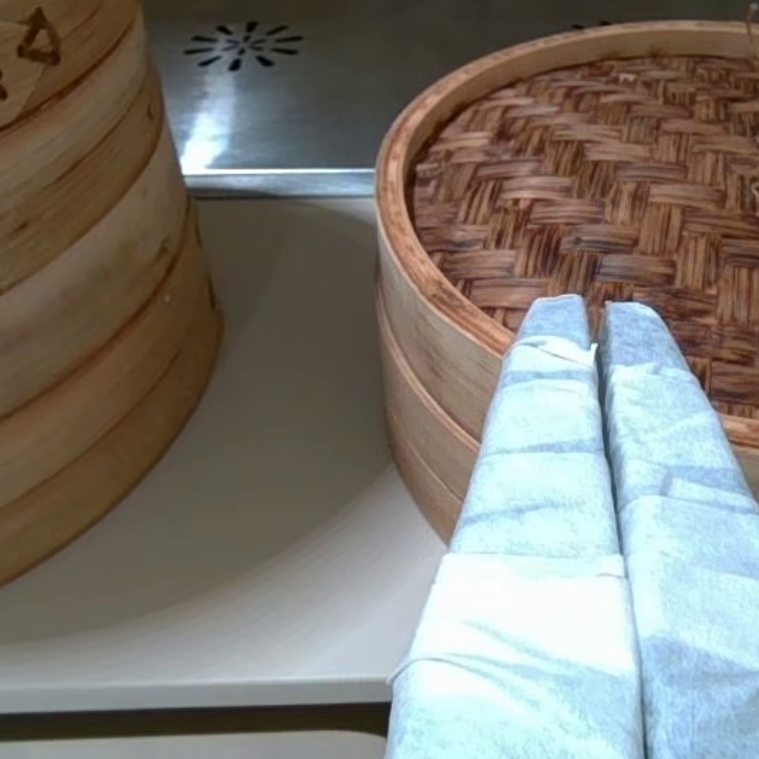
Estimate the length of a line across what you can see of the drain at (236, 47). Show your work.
Real span ≈ 7.7 cm
Edges: (184, 53), (304, 40)
Span in the image = √((304 - 184)² + (53 - 40)²) = 121 px
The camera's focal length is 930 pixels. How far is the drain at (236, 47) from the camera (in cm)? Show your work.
Depth = focal length · real span / span in the image = 930 · 7.7 / 121 = 59.2 cm
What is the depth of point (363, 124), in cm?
53.3
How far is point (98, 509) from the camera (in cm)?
34.8
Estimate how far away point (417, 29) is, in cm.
61.4
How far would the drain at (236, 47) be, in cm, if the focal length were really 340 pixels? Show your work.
Depth = focal length · real span / span in the image = 340 · 7.7 / 121 = 21.6 cm
